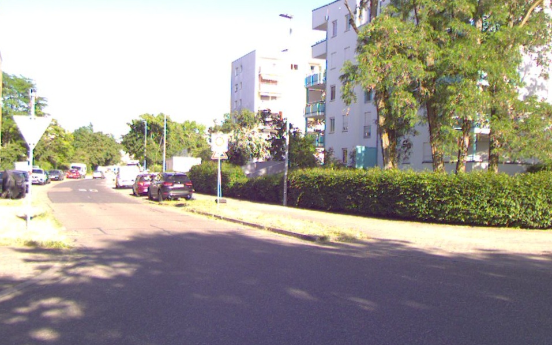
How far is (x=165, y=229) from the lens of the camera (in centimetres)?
1486

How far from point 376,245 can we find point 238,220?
263 inches

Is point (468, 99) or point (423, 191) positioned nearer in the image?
point (423, 191)

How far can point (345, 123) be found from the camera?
48.6 metres

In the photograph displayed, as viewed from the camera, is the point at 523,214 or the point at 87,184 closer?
the point at 523,214

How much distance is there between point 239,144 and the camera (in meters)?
51.9

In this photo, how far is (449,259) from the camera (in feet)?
36.4

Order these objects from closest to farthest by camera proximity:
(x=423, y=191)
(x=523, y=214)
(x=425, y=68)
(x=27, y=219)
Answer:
(x=27, y=219), (x=523, y=214), (x=423, y=191), (x=425, y=68)

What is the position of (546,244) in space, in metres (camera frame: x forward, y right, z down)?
(13.32, 6.18, 1.59)

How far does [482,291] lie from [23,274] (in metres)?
6.66

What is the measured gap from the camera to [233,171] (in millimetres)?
34373

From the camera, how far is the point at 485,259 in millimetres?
11463

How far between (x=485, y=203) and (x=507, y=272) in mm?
7903

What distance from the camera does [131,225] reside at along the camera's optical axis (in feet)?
51.4

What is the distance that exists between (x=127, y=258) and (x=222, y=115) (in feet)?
170

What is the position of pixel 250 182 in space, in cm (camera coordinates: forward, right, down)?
(3079, -143, 54)

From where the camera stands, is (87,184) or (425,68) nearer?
(425,68)

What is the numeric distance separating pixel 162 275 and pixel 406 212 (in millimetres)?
12522

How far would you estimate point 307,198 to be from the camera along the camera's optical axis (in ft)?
82.2

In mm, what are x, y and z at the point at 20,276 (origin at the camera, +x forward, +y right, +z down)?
(8209, -3784, 1476)

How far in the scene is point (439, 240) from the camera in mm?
13856

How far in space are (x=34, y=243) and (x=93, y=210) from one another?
932 centimetres

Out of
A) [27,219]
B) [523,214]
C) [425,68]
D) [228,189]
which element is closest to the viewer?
[27,219]
